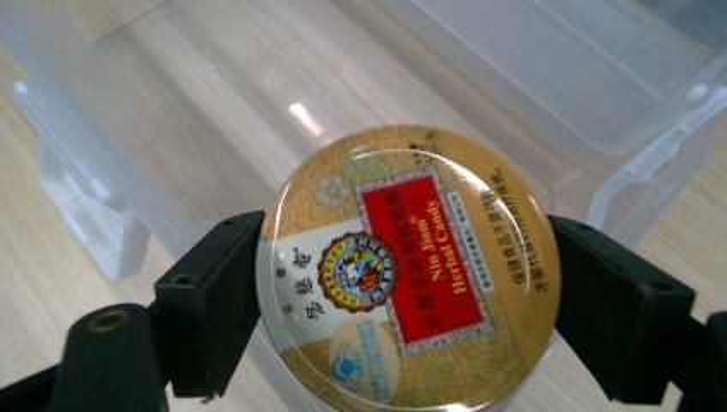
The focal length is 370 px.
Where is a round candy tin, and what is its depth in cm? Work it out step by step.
Position in the image: (410, 270)
Edge pixels: (258, 267), (558, 267)
Apparent span = 558 − 258 = 300 px
Physical span ≈ 5.9 cm
Distance from the camera = focal length × physical span ÷ apparent span = 370 × 5.9 ÷ 300 = 7.3 cm
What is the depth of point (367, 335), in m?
0.069
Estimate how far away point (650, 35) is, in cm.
29.5
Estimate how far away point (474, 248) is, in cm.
7.4
